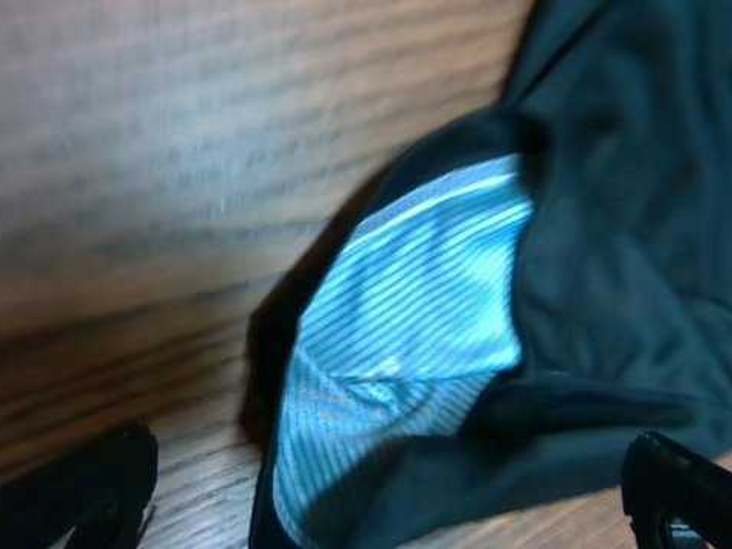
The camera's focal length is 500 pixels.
For alignment with the dark garment at [694, 281], the direction of travel is right.
The approach-axis offset between the TCP and the dark garment at [694, 281] is 0.091m.
